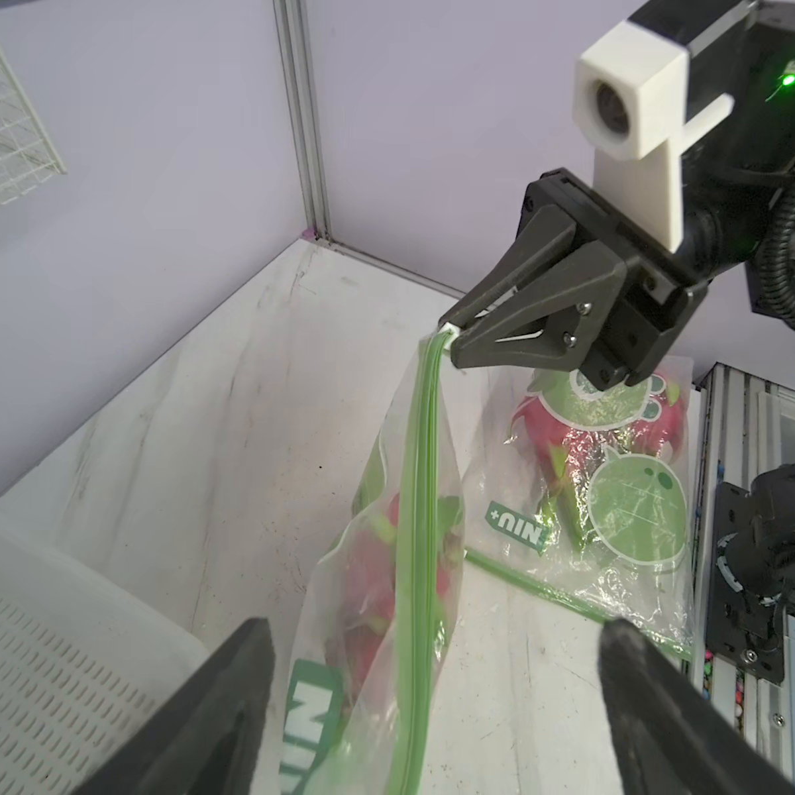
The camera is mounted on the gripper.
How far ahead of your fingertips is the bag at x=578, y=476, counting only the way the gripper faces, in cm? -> Along the tool axis, the bag at x=578, y=476 sits beyond the tool tip by 33.0 centimetres.
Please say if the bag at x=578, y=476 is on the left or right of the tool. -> The side of the gripper that the bag at x=578, y=476 is on is the right.
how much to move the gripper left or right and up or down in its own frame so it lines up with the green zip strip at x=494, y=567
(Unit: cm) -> The in-plane displacement from the gripper axis to the green zip strip at x=494, y=567 amounts to 5.6 centimetres to the right and 28.4 centimetres down.
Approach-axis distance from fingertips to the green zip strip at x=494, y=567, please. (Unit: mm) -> Projected onto the approach axis, the distance from the fingertips to the green zip strip at x=494, y=567 comes to 284 millimetres.
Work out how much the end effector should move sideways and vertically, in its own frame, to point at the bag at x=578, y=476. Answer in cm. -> The sideways and vertical offset from the gripper's axis to the bag at x=578, y=476 is 14.7 centimetres to the right and 20.6 centimetres down.
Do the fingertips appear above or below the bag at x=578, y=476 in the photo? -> In the photo, the fingertips are below the bag at x=578, y=476.
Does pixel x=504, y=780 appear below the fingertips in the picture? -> Yes.
